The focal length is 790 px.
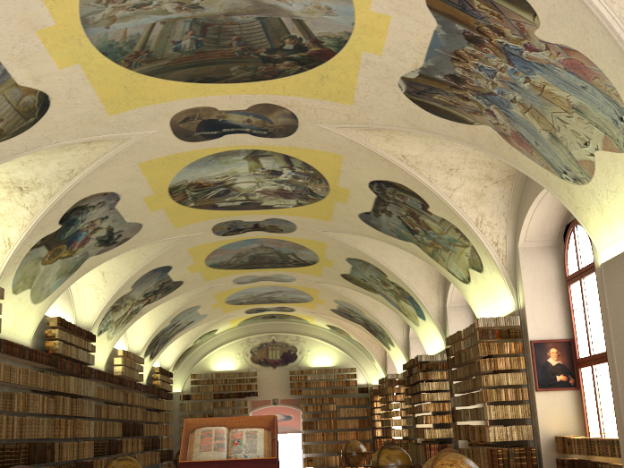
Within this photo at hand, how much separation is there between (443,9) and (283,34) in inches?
103

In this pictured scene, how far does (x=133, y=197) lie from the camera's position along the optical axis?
58.6 ft

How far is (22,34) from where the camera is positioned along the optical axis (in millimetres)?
10492

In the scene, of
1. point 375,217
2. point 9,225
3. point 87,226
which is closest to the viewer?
point 9,225

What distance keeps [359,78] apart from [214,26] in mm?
2562

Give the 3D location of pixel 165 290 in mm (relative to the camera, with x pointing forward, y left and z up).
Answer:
(27244, 5074, -1948)

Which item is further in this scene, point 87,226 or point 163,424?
point 163,424

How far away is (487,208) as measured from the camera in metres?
16.3

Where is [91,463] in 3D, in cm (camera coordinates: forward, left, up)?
(2254, 632, -657)

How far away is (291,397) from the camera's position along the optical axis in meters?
40.8

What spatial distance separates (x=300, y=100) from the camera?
1399cm

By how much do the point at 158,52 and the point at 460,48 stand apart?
4.52m

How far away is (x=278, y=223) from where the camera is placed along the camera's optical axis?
2232 centimetres

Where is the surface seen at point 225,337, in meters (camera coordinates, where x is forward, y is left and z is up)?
(41.46, 4.56, -5.44)

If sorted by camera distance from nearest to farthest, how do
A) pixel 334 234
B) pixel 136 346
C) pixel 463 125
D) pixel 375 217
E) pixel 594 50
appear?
pixel 594 50 < pixel 463 125 < pixel 375 217 < pixel 334 234 < pixel 136 346

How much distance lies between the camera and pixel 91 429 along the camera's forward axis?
74.4 ft

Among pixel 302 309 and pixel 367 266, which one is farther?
pixel 302 309

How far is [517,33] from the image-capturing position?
9901 millimetres

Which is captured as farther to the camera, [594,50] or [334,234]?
[334,234]

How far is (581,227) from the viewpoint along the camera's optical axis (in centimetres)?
1537

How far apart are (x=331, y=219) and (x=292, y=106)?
722cm

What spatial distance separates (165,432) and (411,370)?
1491 centimetres

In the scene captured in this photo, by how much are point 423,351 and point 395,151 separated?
17528 mm
